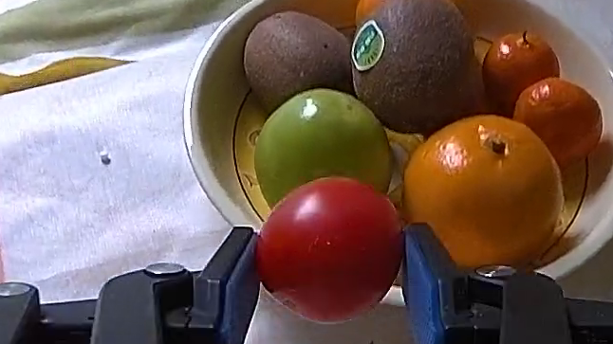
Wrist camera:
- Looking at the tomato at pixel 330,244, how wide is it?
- 2.8 centimeters.
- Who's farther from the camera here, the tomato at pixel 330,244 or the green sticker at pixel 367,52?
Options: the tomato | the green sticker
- the green sticker
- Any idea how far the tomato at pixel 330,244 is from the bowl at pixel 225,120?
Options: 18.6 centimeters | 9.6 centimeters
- 18.6 centimeters
